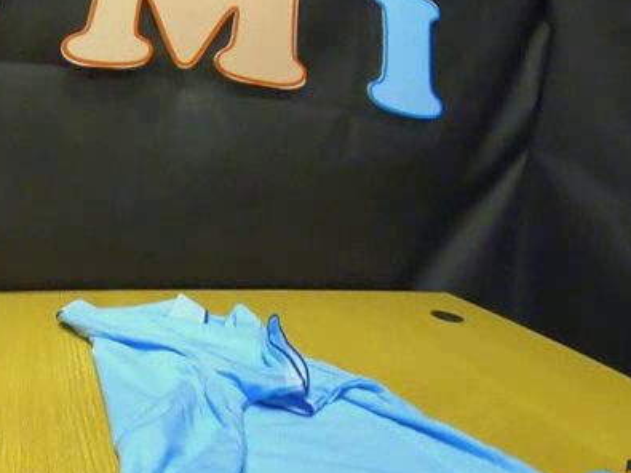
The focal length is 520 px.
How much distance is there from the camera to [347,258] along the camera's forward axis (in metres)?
0.812

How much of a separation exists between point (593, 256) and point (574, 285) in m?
0.075

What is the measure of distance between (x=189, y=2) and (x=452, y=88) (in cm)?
47.5

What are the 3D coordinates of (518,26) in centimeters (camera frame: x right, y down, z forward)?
(43.0, -52.0, 93.5)

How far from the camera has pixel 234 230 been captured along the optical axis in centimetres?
70.7

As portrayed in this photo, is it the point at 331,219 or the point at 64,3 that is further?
the point at 331,219

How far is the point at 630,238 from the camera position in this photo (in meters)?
0.795

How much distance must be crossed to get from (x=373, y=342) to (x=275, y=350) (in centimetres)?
16.2

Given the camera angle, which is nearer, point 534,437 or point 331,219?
point 534,437

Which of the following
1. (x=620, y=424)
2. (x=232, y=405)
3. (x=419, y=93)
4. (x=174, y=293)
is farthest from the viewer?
(x=419, y=93)

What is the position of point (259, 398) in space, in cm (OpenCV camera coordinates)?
(-4.0, 13.6, 36.0)

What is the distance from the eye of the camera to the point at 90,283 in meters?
0.619

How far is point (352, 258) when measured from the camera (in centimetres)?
81.7

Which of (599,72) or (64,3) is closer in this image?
(64,3)

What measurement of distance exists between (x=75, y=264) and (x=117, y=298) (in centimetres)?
7.6

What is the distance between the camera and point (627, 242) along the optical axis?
80.0 cm

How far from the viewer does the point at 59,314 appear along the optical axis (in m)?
0.466

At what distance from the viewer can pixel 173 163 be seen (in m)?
0.642

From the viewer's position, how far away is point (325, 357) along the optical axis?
49.9 cm

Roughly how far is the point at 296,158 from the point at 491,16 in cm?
56.1

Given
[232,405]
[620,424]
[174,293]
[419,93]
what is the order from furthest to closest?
[419,93], [174,293], [620,424], [232,405]

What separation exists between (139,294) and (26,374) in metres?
0.287

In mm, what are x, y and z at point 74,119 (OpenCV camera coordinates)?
(-281, -177, 564)
